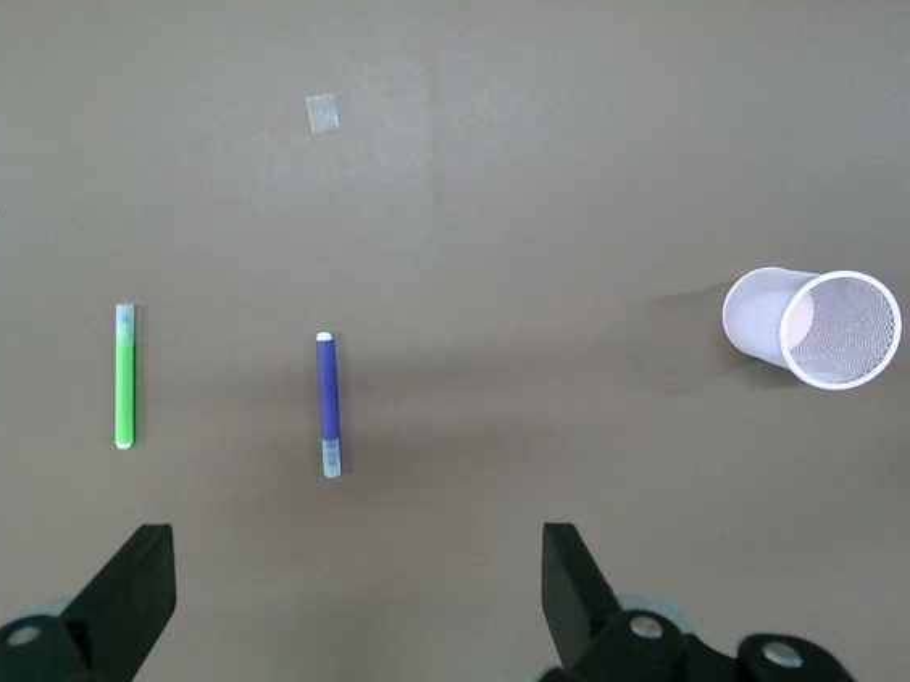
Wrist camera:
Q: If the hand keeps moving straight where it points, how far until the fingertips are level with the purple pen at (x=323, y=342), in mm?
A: 395
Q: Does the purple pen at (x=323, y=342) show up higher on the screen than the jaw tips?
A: yes
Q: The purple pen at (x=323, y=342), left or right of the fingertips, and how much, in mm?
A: 57 left
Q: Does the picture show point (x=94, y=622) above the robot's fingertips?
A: no
